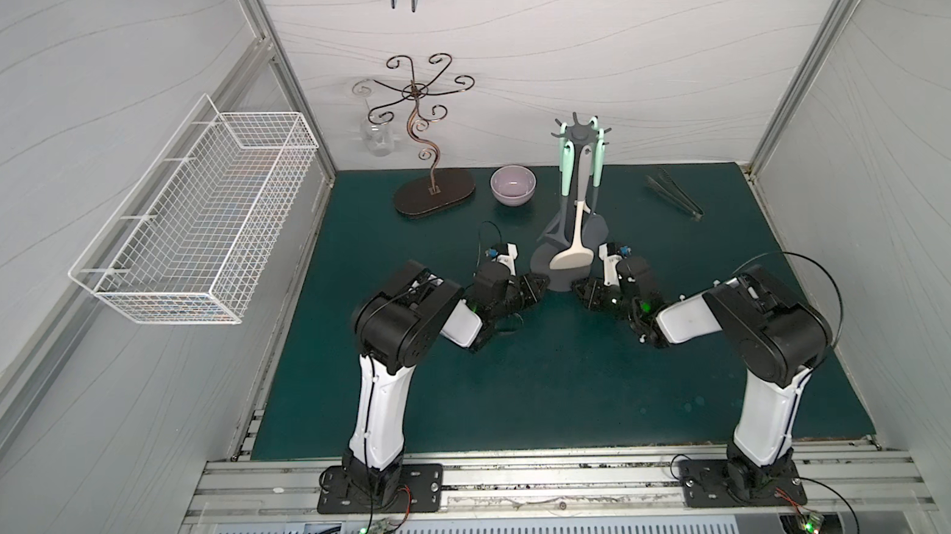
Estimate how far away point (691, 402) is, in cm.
84.9
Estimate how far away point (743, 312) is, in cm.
54.3
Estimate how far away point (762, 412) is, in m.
0.59
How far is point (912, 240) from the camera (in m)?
0.77
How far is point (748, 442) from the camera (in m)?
0.64
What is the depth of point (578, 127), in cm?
74.4
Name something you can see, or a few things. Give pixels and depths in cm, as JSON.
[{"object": "black tongs", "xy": [660, 181], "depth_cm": 122.1}]
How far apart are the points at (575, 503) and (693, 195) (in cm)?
76.8
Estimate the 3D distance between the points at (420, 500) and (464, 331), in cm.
29.1
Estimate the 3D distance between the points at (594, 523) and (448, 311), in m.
0.45
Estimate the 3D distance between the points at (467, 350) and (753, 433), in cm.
44.9
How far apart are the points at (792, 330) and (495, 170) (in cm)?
77.0
